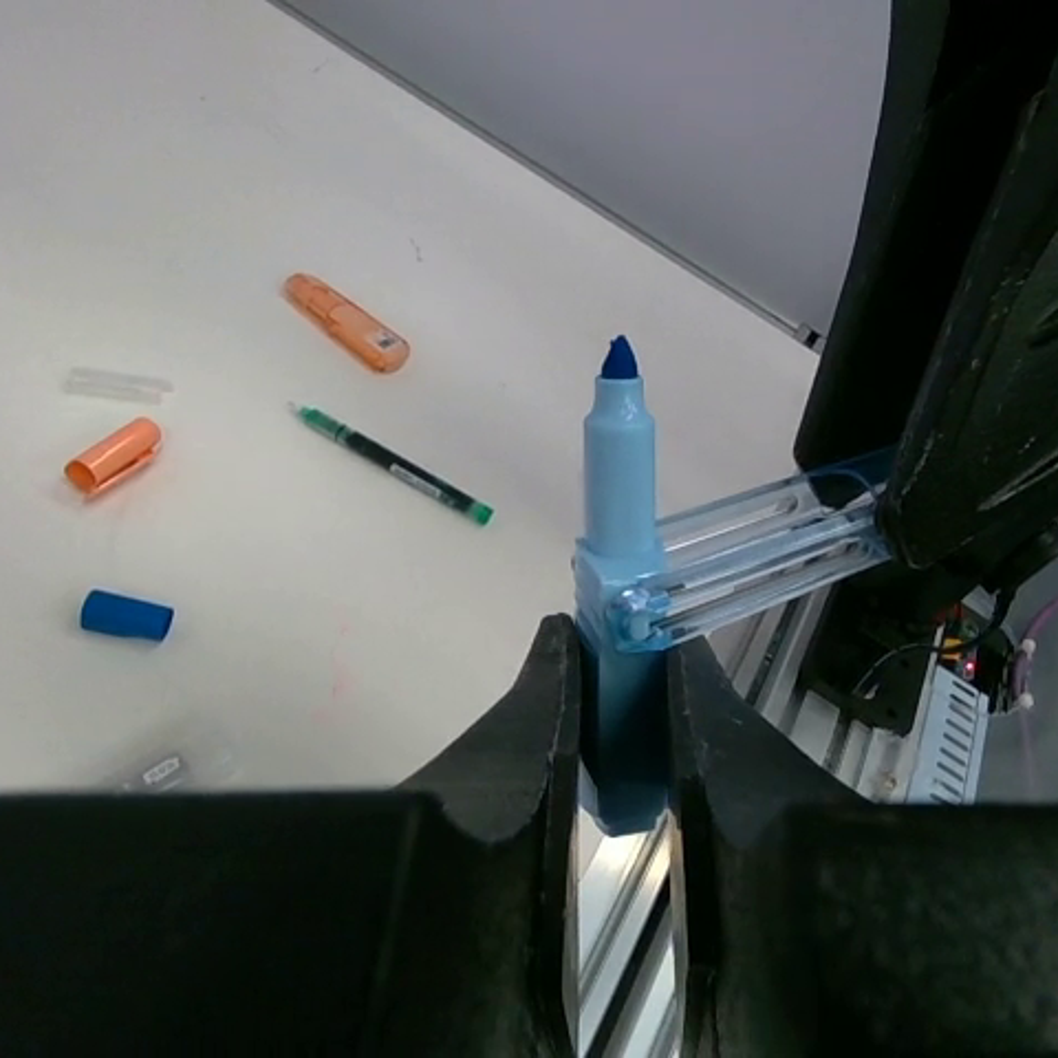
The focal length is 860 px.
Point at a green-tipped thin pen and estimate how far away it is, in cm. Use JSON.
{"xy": [413, 474], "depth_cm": 45.5}
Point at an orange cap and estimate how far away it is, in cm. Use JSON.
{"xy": [128, 450], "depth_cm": 38.8}
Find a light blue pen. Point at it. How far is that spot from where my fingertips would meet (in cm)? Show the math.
Where the fingertips would meet: at (638, 649), depth ≈ 14.9 cm
Light blue pen: at (618, 549), depth ≈ 12.5 cm
Ahead = object depth - fingertip depth = 12.5 - 14.9 = -2.4 cm
Right of the fingertips ≈ -0.3 cm
Down from the fingertips ≈ -1.7 cm
Total distance = √(ahead² + right² + down²) = √((-2.4)² + (-0.3)² + (-1.7)²) = 3.0 cm
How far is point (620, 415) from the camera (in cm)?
12.1
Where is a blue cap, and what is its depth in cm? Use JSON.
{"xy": [113, 616], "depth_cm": 34.6}
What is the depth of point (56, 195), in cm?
48.6
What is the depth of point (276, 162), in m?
0.58
